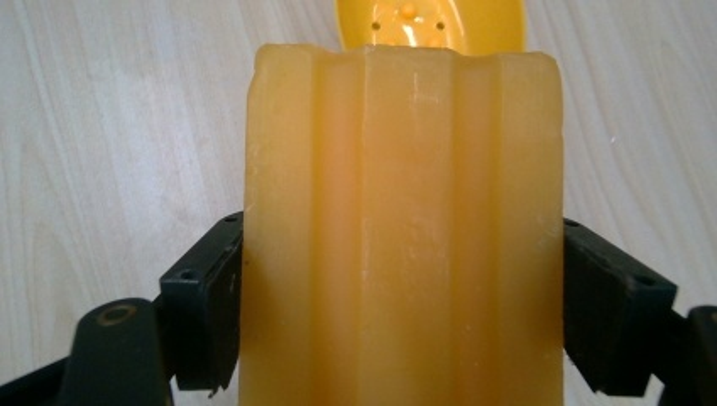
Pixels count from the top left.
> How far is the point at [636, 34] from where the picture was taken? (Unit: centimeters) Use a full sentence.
The z-distance from the camera to the point at [636, 34] is 21.5 cm.
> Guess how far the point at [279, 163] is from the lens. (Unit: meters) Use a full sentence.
Looking through the camera, the point at [279, 163] is about 0.073 m away.
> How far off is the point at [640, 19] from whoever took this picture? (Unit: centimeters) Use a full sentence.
The depth of the point at [640, 19] is 21.7 cm.
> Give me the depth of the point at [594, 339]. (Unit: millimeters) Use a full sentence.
Measured from the camera, the point at [594, 339] is 69 mm away.
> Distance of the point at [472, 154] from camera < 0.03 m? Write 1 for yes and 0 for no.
0
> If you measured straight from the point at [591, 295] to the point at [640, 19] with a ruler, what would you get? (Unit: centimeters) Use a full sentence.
The distance of the point at [591, 295] from the point at [640, 19] is about 22.9 cm.
